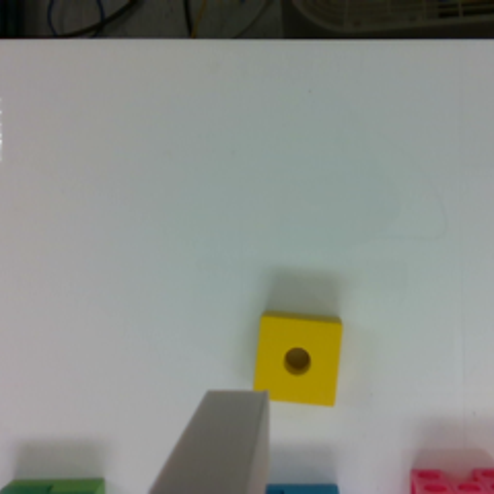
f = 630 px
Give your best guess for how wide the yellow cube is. 47 mm
